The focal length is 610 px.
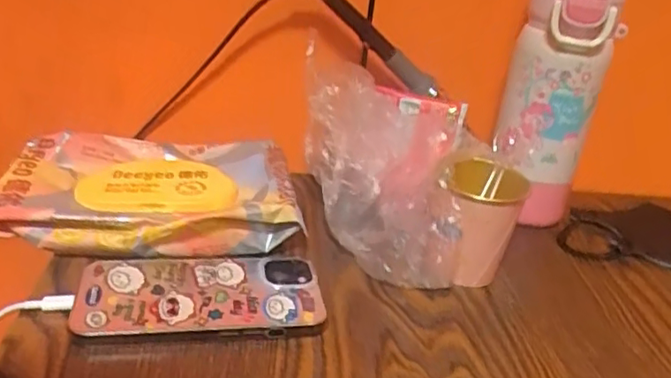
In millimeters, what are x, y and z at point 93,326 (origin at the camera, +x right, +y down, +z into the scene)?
(-140, 79, 351)

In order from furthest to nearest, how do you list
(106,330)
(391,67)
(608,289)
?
(391,67) → (608,289) → (106,330)

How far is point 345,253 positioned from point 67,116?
346 millimetres

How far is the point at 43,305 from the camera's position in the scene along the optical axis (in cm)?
36.4

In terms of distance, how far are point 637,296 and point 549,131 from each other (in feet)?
0.446

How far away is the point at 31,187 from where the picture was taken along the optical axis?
1.430 feet

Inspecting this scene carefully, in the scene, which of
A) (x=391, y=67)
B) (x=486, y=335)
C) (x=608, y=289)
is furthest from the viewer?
(x=391, y=67)

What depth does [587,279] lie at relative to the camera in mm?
457

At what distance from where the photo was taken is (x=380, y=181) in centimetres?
44.3

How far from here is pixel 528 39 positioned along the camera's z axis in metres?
0.445

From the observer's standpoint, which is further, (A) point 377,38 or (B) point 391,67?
(B) point 391,67

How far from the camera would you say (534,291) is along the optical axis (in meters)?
0.433

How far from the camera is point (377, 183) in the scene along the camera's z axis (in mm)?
442

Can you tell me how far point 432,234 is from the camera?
40.3cm

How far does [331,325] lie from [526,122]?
0.220 meters

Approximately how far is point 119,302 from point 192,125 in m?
0.276

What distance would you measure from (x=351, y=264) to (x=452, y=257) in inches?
2.96

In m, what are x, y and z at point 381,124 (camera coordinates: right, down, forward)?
(0.035, -0.049, 0.463)

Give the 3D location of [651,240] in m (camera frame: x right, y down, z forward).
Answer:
(0.254, 0.041, 0.488)

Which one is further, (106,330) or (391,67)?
(391,67)

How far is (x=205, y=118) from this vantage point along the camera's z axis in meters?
0.603

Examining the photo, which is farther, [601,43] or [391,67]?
[391,67]

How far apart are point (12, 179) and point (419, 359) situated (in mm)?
302
